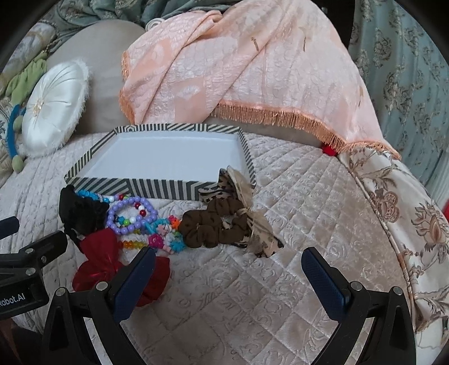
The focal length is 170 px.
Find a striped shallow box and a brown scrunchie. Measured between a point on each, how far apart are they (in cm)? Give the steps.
Striped shallow box: pixel (148, 188), depth ~ 22.6 cm
Brown scrunchie: pixel (200, 227), depth ~ 17.0 cm
Gap across the image ~ 9.3 cm
Depth gap = 22.6 - 17.0 = 5.6 cm
Total distance = sqrt(gap across the image**2 + depth gap**2) = sqrt(9.3**2 + 5.6**2) = 10.9 cm
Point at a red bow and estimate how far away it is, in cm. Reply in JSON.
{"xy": [100, 246], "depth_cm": 14.3}
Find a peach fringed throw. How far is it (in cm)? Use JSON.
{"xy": [273, 62], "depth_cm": 35.0}
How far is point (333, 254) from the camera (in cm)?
19.5
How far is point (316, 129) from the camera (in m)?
0.447
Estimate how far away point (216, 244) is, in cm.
18.5
